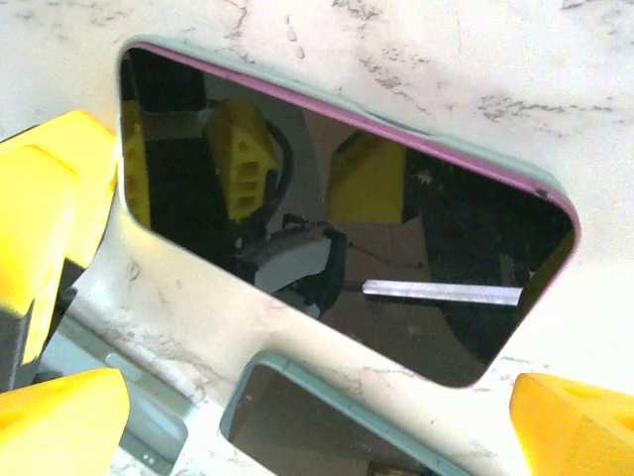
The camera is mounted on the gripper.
**From where the camera stands, is the surface at column 514, row 137 or the surface at column 162, row 120 closer?**
The surface at column 514, row 137

**From where the camera stands, is the surface at column 487, row 432 or the phone at column 396, row 228 closer?**
The phone at column 396, row 228

**From where the camera stands, is the surface at column 439, row 212 or the surface at column 278, row 338 closer?**
The surface at column 439, row 212

**Quick one: depth of the surface at column 294, row 136 in cm? Roughly is fine. Spell it out.**
Twelve centimetres

**Less than 5.1 centimetres between the lens and the surface at column 416, row 159? Answer yes or no.**
No

